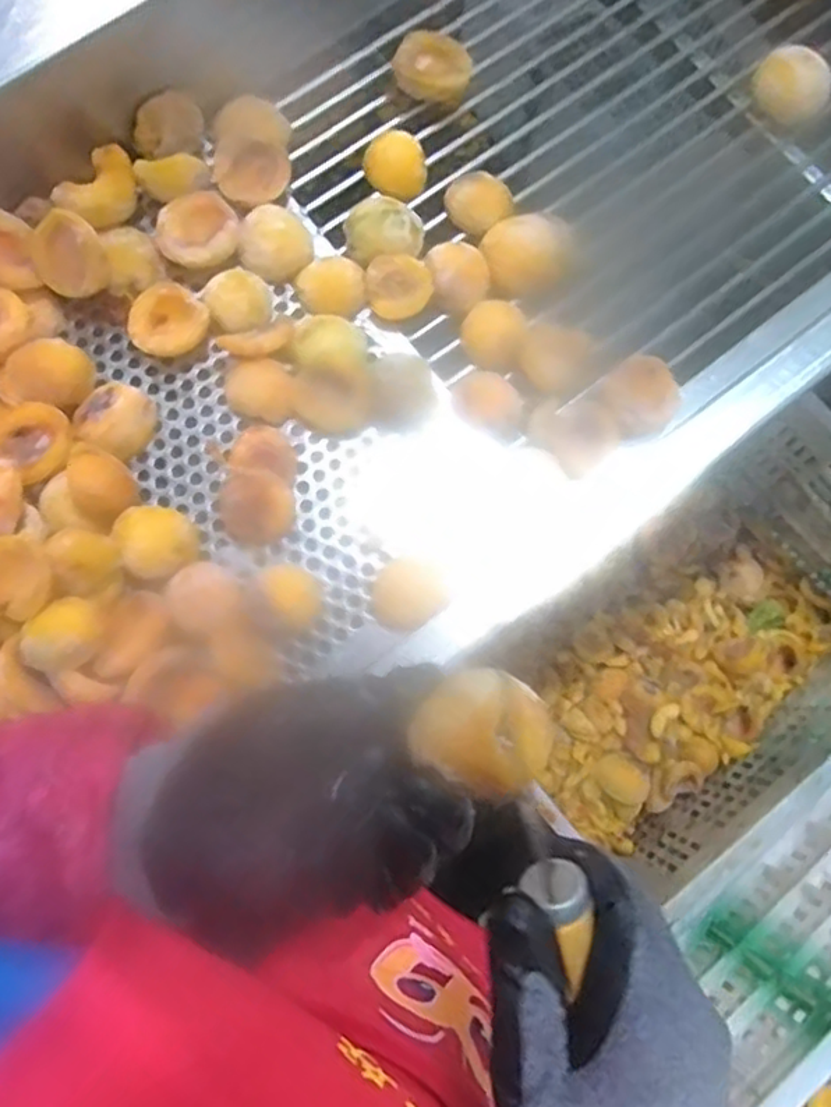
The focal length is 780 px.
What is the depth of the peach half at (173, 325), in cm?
59.9
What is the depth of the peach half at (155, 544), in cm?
55.7
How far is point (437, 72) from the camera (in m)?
0.641
